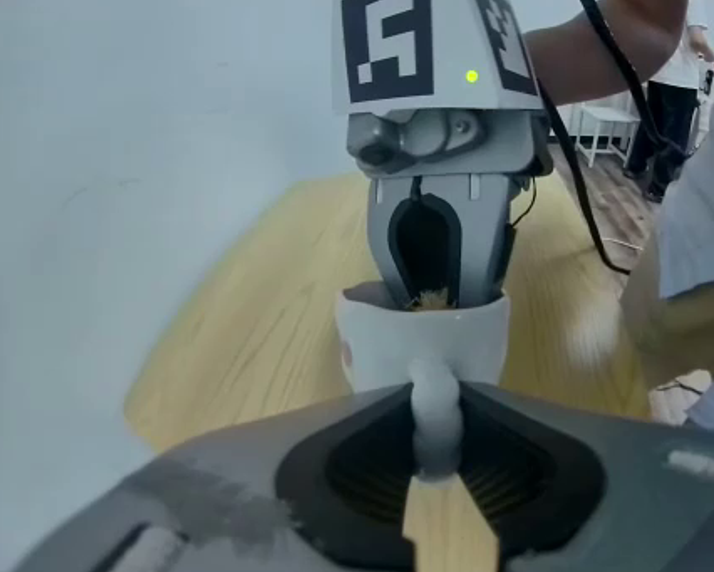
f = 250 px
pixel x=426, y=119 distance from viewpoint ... 99 millimetres
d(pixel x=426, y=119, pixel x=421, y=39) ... 36 millimetres
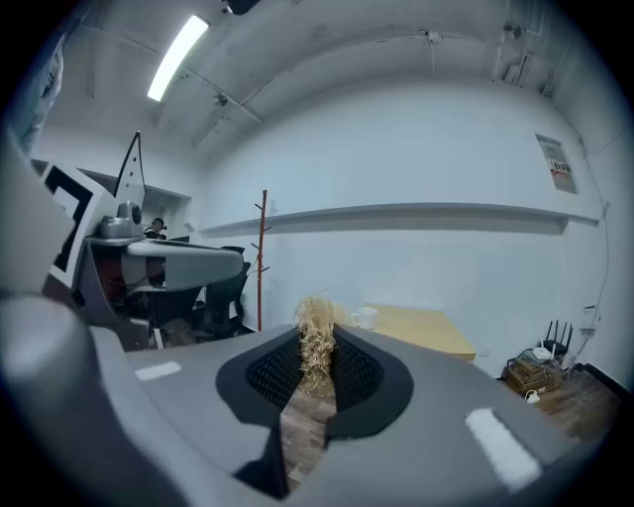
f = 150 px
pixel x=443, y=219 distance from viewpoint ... 886 millimetres
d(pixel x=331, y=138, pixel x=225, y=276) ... 1499 millimetres
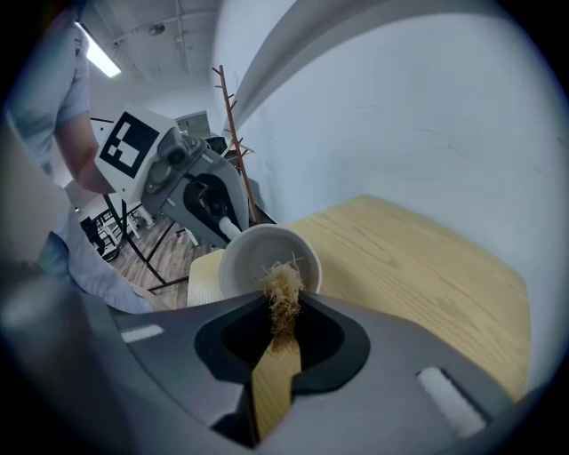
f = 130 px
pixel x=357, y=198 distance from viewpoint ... 431 millimetres
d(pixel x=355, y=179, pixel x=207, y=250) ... 1678 millimetres
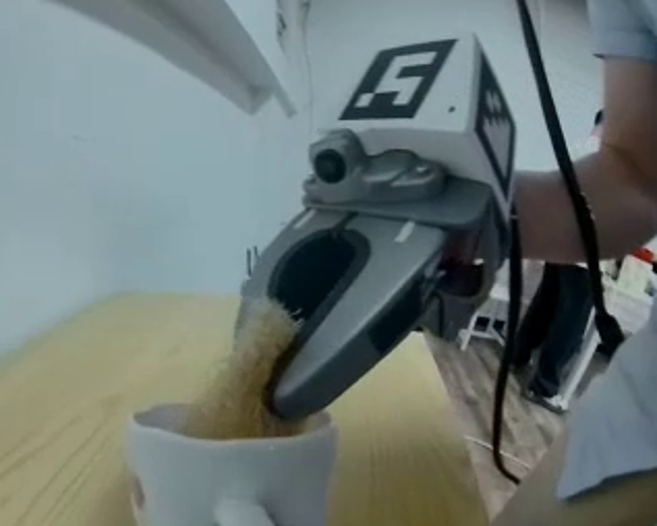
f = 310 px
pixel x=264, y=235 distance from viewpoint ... 2032 millimetres
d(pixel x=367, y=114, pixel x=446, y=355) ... 2032 millimetres
